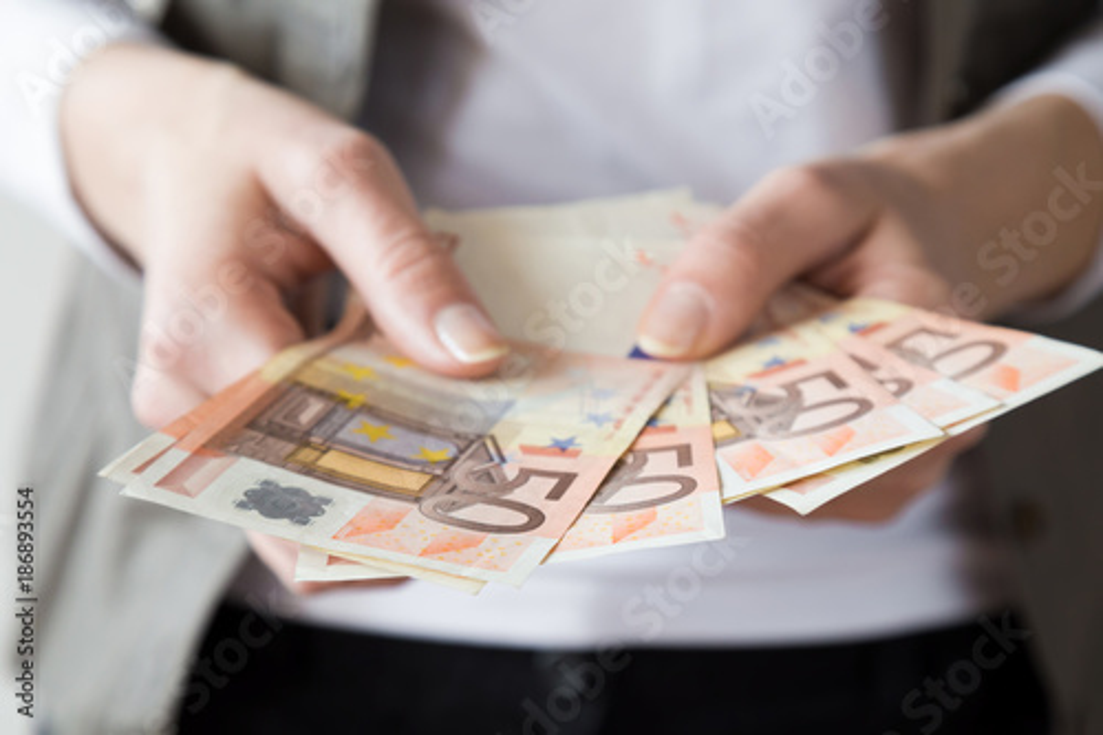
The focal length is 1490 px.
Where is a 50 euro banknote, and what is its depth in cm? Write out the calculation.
Position in the image: (404, 453)
Edge pixels: (104, 471), (643, 427)
Size in pixels = √((643 − 104)² + (471 − 427)²) = 541 px
Real size ≈ 12.2 cm
Depth = focal length × real size ÷ size in pixels = 1490 × 12.2 ÷ 541 = 33.6 cm
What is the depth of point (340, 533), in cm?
30.3
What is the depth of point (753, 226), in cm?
37.3
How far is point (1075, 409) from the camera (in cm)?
44.9
